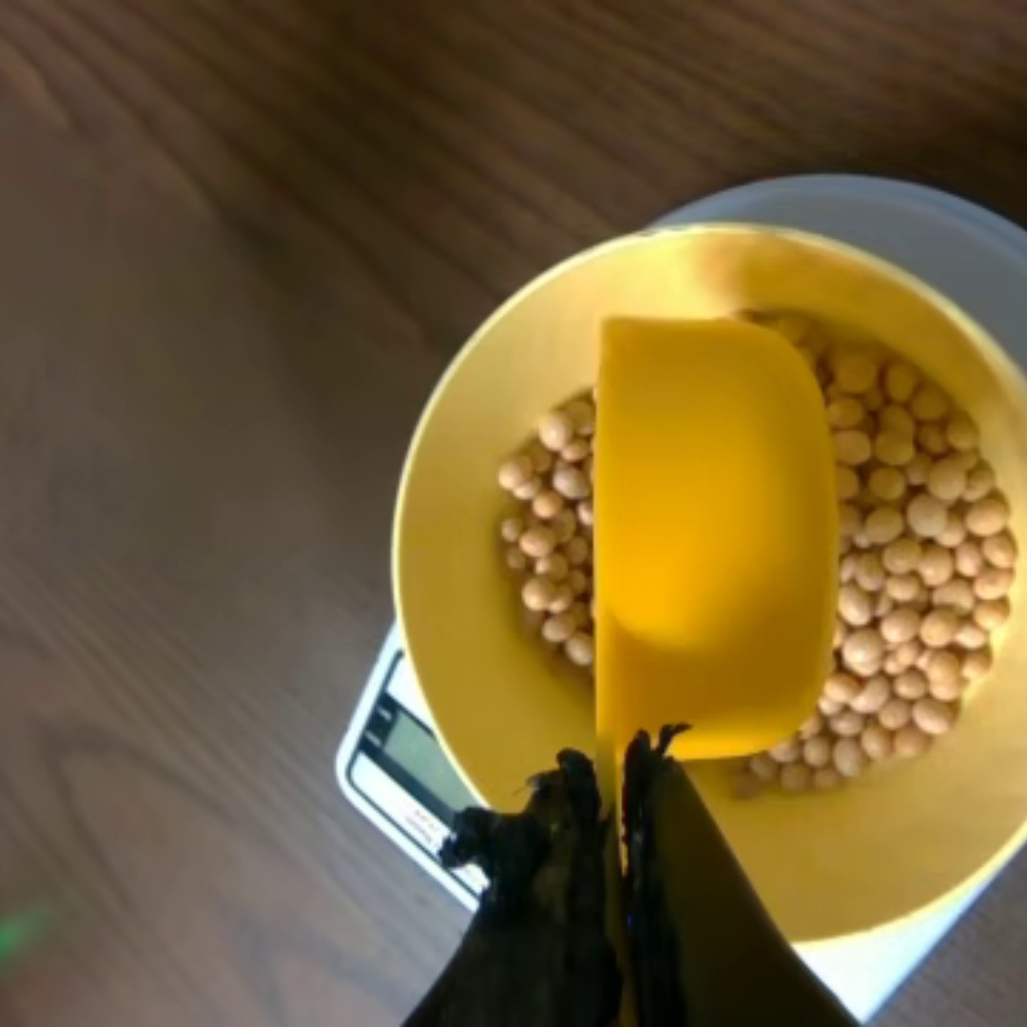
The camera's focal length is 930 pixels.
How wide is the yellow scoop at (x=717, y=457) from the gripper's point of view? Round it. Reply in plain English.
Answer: 3 cm or so.
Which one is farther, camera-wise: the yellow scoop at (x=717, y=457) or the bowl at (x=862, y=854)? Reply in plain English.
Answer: The bowl is further away.
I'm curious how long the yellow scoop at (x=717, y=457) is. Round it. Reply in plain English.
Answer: Estimated 6 cm.
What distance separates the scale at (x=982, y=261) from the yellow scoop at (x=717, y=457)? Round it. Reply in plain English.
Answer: Best guess: 8 cm.
